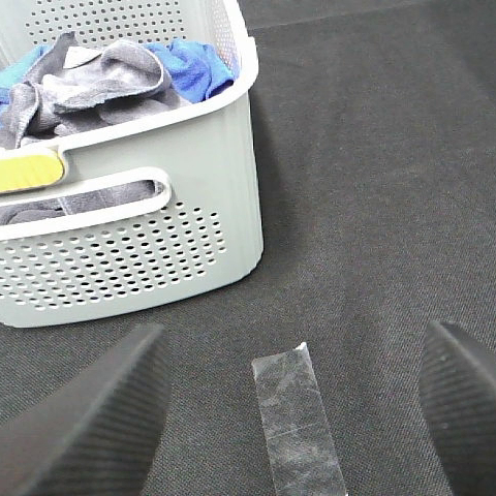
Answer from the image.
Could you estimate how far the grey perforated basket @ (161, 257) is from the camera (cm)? approximately 37 centimetres
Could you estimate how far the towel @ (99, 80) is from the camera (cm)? approximately 46 centimetres
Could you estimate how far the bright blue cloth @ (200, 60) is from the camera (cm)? approximately 51 centimetres
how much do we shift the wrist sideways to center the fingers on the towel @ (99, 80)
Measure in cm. 17 centimetres left
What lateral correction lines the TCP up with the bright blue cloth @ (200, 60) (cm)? 9 centimetres left
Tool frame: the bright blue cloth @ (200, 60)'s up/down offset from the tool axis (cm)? 4 centimetres up
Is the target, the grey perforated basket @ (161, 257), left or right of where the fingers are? left
